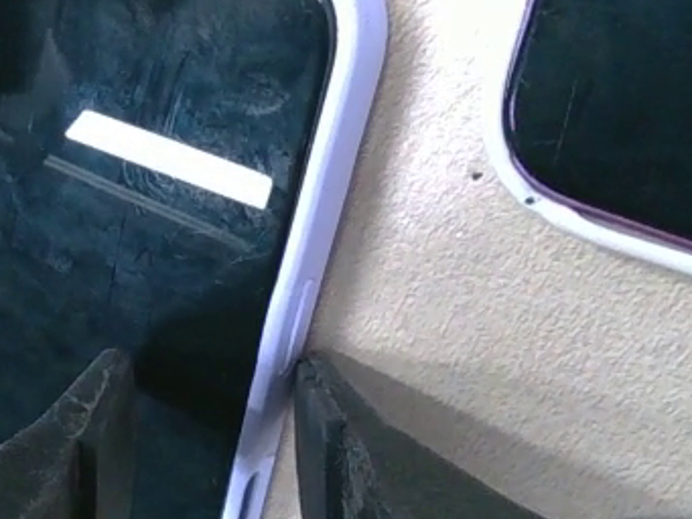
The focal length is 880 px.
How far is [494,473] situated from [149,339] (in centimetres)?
6.1

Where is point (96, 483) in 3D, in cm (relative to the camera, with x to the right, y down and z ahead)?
(-2.8, 2.5, 9.7)

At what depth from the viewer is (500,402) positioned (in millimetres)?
139

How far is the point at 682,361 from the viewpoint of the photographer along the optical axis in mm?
125

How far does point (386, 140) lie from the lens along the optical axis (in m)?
0.134

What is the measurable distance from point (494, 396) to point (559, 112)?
1.90 inches

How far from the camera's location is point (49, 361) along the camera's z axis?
0.161 metres

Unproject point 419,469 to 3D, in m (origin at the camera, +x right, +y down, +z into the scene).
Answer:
(0.007, 0.022, 0.094)

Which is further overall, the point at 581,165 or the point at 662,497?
the point at 662,497

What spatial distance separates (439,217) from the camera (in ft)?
0.440

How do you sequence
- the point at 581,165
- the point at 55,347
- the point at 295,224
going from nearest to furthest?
1. the point at 581,165
2. the point at 295,224
3. the point at 55,347

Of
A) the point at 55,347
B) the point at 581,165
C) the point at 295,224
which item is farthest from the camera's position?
the point at 55,347

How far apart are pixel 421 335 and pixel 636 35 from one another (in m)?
0.056

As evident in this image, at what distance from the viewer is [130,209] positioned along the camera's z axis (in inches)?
5.61

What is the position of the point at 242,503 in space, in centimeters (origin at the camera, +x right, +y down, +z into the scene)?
(-1.9, 4.3, 15.5)

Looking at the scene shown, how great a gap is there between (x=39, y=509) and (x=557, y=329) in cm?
8.0

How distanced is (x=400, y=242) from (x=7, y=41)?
0.073 metres

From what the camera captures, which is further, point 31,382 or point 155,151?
point 31,382

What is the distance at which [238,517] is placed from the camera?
0.156 metres

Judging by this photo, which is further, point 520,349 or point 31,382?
point 31,382

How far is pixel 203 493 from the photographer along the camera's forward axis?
0.154 metres

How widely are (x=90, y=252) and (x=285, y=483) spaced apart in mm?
56

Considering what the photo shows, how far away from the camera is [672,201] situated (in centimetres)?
10.8
